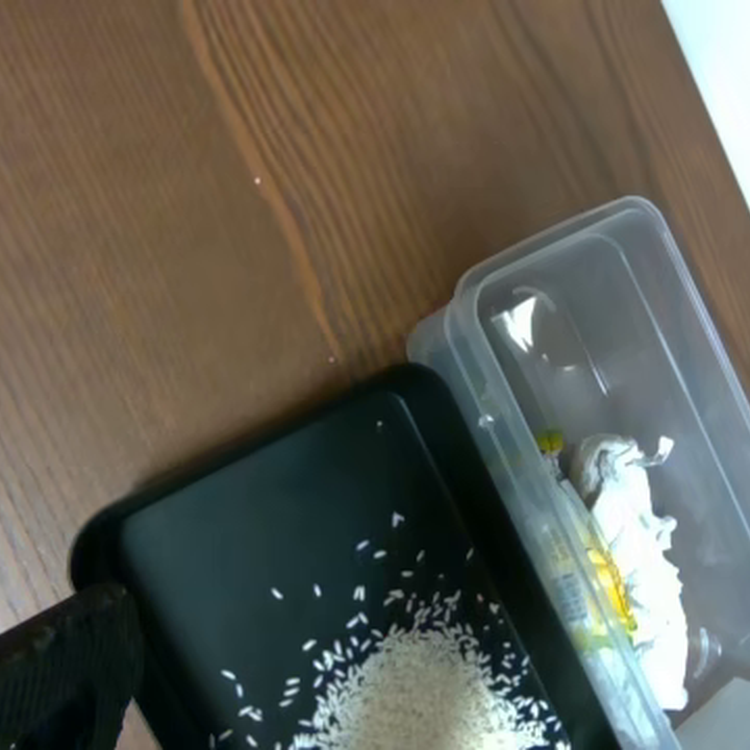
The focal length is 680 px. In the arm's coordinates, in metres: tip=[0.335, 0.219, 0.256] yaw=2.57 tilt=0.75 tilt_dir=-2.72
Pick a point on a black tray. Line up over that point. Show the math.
Black tray: at (253, 528)
Going straight down, the gripper lands at: (205, 518)
Gap right in the picture ≈ 0.023 m
Gap up in the picture ≈ -0.006 m
Picture right, in the arm's axes = (cos(yaw), sin(yaw)) = (cos(2.57), sin(2.57)) = (-0.841, 0.541)
Picture up, in the arm's axes = (-sin(yaw), cos(yaw)) = (-0.541, -0.841)
Move = gap right × picture right + gap up × picture up = 0.023 × (-0.841, 0.541) + (-0.006) × (-0.541, -0.841) = (-0.016, 0.017) m
Goal = tip + move = (0.335, 0.219) + (-0.016, 0.017) = (0.319, 0.236) m
Length of the move = √((-0.016)² + 0.017²) = 0.023 m
Lined up to begin with (within 0.02 m)? 0.023 ≥ 0.02, so no
